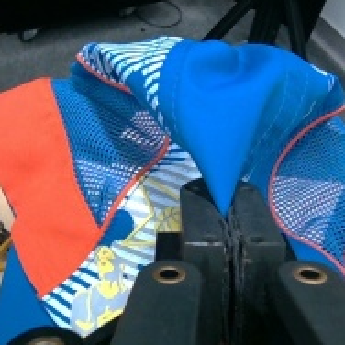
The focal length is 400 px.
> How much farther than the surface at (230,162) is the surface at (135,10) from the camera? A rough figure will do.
1.7m
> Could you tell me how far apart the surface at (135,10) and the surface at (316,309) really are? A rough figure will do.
1.9m
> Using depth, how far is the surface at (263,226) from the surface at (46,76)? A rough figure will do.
1.6m
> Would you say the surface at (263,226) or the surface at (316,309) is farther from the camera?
the surface at (263,226)
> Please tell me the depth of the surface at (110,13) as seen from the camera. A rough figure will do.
1.8m
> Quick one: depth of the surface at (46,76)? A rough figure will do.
1.5m
